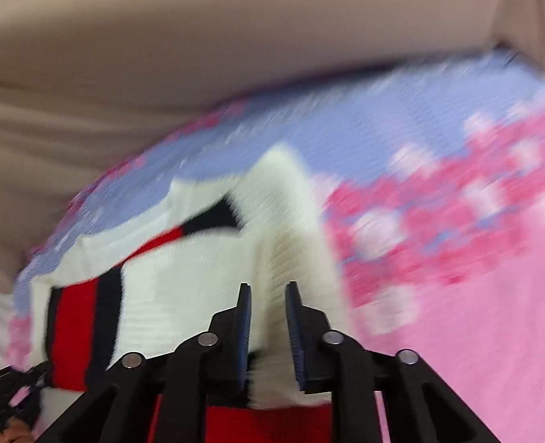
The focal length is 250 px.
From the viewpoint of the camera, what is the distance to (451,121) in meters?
0.204

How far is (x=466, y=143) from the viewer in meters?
0.187

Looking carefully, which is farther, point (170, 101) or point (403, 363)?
point (170, 101)

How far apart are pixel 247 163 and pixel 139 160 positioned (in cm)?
27.3

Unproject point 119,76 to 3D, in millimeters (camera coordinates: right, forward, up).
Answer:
(-204, 246, 200)

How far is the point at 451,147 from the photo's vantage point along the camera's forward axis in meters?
0.193

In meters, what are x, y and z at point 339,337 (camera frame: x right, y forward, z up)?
(0.023, 0.074, -0.039)

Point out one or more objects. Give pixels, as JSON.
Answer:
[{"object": "sweater", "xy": [192, 282]}, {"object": "pink sheet", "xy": [484, 342]}]

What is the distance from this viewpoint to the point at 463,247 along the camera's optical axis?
0.489 feet

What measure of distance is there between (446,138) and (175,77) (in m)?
0.336

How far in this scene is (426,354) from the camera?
4.88 inches

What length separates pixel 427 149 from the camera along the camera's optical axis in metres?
0.203

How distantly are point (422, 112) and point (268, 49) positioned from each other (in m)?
0.196

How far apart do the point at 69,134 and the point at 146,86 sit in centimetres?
18.0

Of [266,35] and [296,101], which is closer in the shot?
[266,35]

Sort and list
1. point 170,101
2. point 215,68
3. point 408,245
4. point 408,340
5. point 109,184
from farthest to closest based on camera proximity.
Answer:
point 109,184, point 170,101, point 215,68, point 408,245, point 408,340

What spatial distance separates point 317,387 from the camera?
0.207 ft

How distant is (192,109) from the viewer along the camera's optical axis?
13.99 inches
